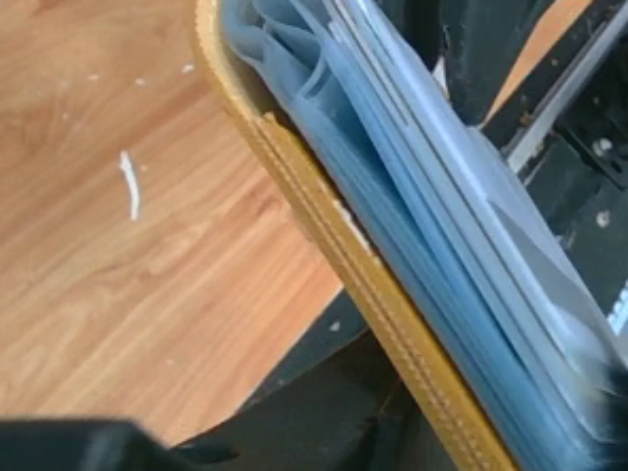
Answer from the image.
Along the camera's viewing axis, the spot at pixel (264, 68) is 4 in out.
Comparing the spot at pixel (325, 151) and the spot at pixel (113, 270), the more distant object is the spot at pixel (113, 270).
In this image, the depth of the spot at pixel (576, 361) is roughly 4 in.
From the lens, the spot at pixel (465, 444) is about 4 in away.
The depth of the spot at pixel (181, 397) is 18 in.
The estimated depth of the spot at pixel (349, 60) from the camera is 4 in.
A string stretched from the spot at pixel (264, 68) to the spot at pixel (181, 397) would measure 14 in.
